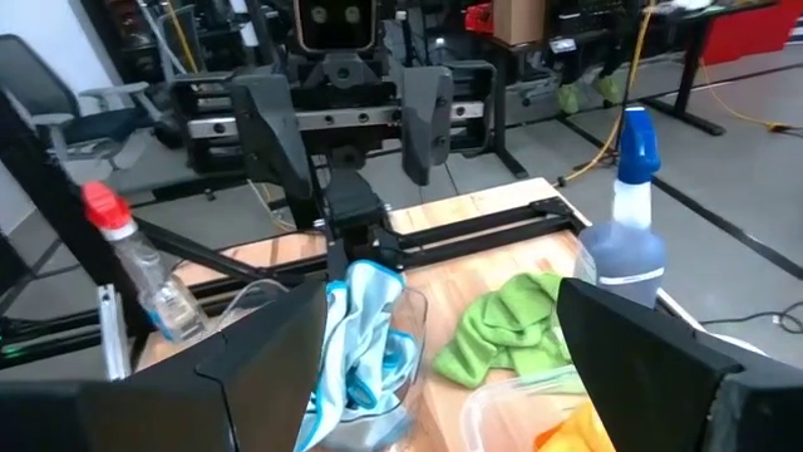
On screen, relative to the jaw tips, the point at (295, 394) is lower.
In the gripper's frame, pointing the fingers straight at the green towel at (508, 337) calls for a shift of 0.117 m right and 0.263 m down.
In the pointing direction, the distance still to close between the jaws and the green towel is 0.344 m.
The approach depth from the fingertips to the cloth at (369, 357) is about 0.290 m.
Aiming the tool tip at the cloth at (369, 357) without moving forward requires 0.058 m left and 0.252 m down.
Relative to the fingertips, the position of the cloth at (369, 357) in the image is lower.
